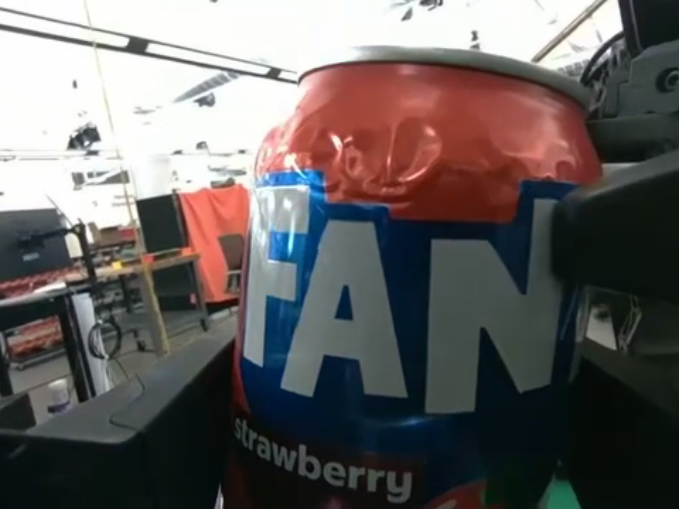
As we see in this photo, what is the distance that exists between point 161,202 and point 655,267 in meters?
4.97

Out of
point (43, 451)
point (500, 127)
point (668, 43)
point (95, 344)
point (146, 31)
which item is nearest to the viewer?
point (43, 451)

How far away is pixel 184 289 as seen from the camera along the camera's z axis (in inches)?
181.51

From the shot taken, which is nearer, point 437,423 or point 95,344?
point 437,423

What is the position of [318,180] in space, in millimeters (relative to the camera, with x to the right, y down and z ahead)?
(-3, -11, 68)

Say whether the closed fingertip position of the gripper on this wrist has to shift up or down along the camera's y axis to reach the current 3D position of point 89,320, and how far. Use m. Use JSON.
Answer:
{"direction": "down", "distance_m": 0.443}

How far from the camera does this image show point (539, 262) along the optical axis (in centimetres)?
6.4

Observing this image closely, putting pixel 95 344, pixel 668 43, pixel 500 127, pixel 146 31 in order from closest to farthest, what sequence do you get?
pixel 500 127
pixel 668 43
pixel 146 31
pixel 95 344

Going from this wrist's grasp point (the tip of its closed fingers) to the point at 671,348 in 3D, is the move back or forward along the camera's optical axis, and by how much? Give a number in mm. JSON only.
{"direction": "forward", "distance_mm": 304}

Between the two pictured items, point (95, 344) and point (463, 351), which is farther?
point (95, 344)

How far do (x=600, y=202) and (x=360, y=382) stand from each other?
42mm

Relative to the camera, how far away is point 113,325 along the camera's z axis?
10.680 feet

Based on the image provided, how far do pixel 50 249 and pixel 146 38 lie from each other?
4.899 feet

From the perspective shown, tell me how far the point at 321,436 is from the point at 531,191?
0.05 m

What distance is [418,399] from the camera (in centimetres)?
6.5

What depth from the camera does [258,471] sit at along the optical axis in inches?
2.92

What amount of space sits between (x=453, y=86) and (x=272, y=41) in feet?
12.98

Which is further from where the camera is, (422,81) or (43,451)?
(422,81)

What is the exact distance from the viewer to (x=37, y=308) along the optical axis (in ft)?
9.56

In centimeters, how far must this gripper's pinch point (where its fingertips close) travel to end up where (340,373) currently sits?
4.5

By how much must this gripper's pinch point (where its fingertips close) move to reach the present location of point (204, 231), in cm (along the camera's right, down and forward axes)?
(-153.1, -28.2, 507.8)

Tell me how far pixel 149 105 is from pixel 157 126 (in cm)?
22.3

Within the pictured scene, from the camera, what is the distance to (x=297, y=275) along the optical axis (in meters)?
0.07

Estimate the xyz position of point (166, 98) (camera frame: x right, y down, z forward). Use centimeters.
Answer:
(-182.0, -164.2, 483.6)

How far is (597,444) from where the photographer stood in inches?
3.05

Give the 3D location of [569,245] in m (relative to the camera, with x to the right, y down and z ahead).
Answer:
(0.032, -0.001, 0.063)

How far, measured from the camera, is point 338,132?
0.222ft
